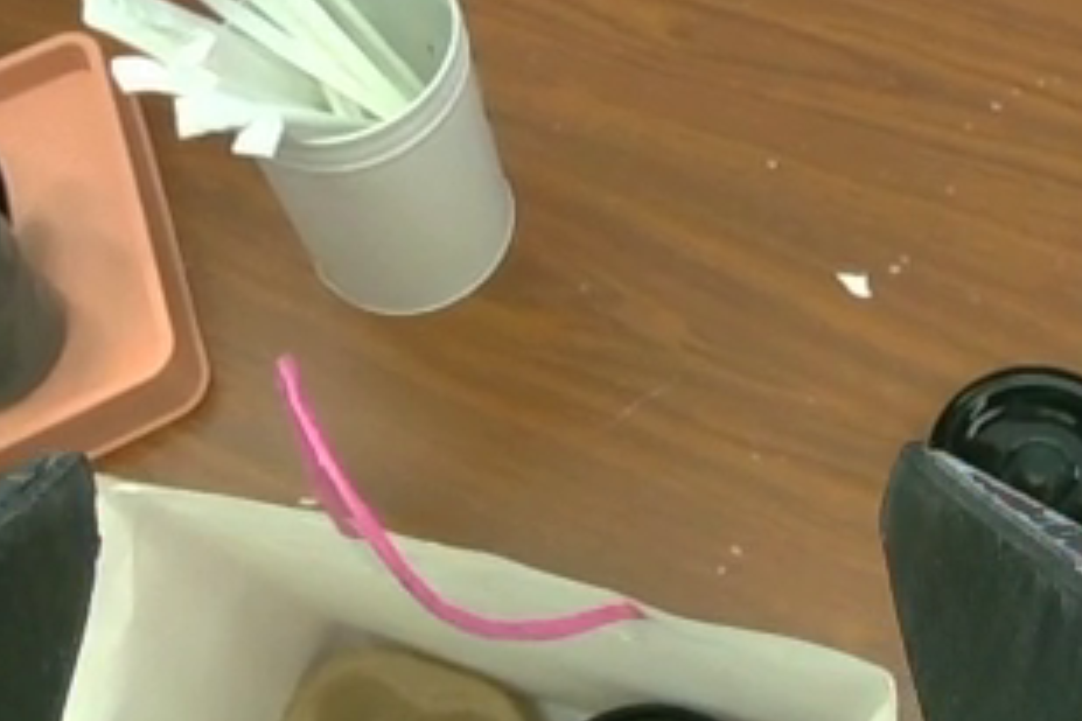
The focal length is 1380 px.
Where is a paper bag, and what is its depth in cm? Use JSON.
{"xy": [225, 596], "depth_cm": 46.0}
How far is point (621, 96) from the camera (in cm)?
72.6
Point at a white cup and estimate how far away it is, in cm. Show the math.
Position in the image: (404, 204)
Edges: (275, 156), (481, 100)
Apparent size = sqrt((481 - 275)^2 + (156 - 100)^2) = 213 px
Real size: about 9.4 cm
Depth = focal length * real size / apparent size = 1380 * 9.4 / 213 = 60.9 cm
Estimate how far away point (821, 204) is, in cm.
67.9
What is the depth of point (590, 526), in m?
0.62
